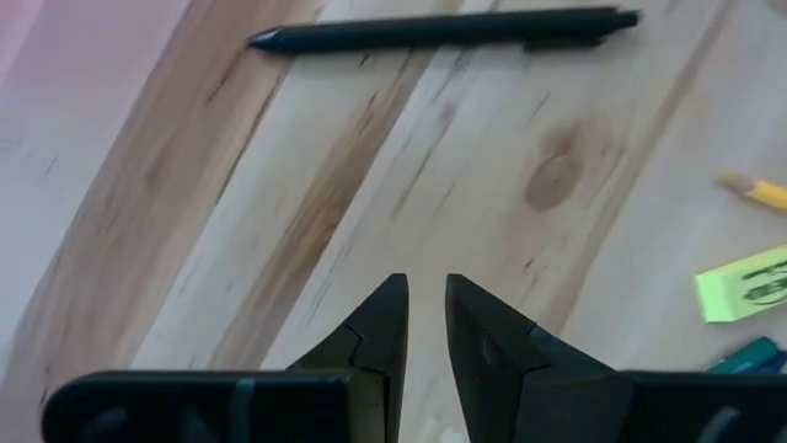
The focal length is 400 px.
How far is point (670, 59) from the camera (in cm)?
15.6
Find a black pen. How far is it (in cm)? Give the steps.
Location: (443, 30)
Edges: (248, 45), (636, 24)
Apparent size = √((636 − 248)² + (45 − 24)²) = 389 px
Physical size ≈ 14.6 cm
Depth = focal length × physical size / apparent size = 400 × 14.6 / 389 = 15.0 cm
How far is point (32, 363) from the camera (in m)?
0.153
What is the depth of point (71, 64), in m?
0.146
